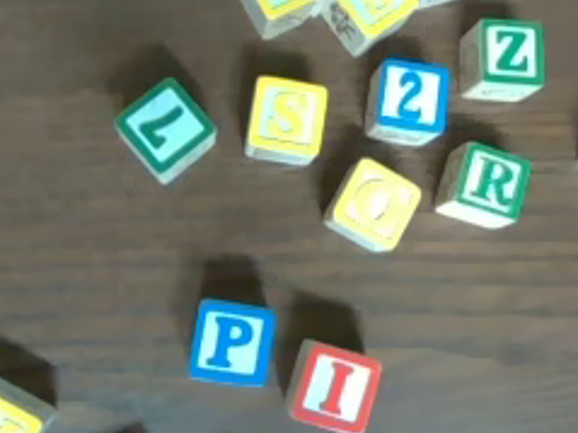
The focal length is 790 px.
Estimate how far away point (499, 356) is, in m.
0.361
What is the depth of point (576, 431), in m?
0.363
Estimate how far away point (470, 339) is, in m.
0.359
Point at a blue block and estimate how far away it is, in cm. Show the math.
Pixel: (235, 325)
Opposite edges: (195, 338), (272, 350)
Span in pixels = √((272 − 195)² + (350 − 338)²) = 78 px
Actual span ≈ 3.0 cm
Depth = focal length × actual span / span in pixels = 790 × 3.0 / 78 = 30.4 cm
